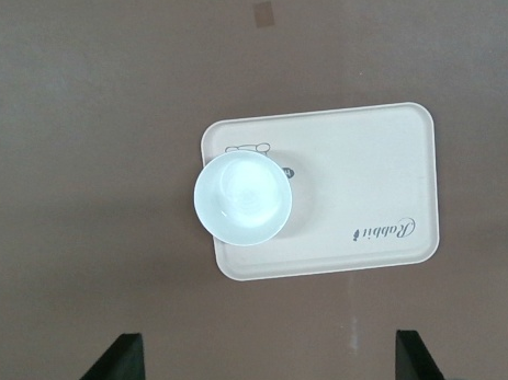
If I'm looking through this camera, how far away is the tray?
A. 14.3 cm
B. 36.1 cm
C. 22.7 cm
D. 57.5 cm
D.

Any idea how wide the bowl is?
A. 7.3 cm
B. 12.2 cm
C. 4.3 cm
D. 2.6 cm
B.

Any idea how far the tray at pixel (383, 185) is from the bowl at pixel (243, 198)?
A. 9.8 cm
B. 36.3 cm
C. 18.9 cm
C.

